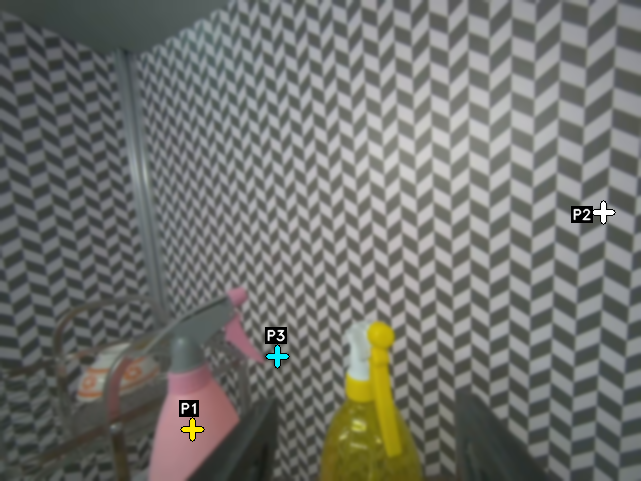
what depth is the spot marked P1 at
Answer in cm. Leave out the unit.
21.9
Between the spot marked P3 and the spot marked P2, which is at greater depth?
spot marked P3
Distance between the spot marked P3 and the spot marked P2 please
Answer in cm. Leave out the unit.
54.2
